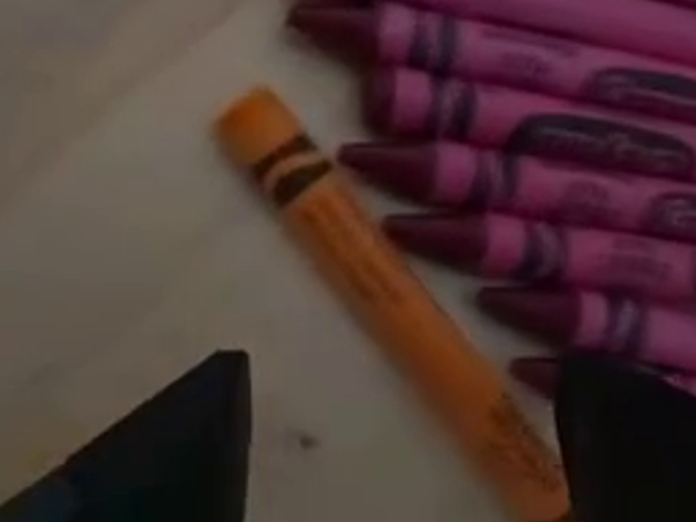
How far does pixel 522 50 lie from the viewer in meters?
0.12

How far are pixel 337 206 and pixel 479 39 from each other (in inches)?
1.18

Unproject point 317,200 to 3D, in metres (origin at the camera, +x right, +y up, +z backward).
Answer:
(-0.004, 0.008, -0.116)

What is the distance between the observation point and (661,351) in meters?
0.12

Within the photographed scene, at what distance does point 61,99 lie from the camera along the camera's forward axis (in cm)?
11.2

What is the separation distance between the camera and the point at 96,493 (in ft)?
0.22

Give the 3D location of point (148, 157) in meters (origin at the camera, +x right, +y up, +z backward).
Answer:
(-0.026, 0.014, -0.114)

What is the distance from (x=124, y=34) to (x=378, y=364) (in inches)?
2.17

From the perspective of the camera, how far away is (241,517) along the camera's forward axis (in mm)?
99

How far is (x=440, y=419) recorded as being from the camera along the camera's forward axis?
123mm

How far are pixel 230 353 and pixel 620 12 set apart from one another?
7.3cm

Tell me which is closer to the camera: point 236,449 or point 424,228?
point 236,449

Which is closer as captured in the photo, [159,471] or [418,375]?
[159,471]

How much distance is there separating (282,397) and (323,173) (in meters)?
0.03

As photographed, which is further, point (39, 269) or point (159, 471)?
point (39, 269)

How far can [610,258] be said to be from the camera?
12.4 cm

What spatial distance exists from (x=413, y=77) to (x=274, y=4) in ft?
0.07

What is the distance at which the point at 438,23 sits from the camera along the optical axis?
0.12 m

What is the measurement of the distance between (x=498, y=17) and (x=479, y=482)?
2.54 inches

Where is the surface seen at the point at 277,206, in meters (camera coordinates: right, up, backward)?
(-0.009, 0.007, -0.117)

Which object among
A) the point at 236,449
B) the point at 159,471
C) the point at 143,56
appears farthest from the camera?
the point at 143,56

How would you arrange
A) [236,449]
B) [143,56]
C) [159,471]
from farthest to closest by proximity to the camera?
[143,56] → [236,449] → [159,471]

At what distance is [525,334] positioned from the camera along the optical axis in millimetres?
125
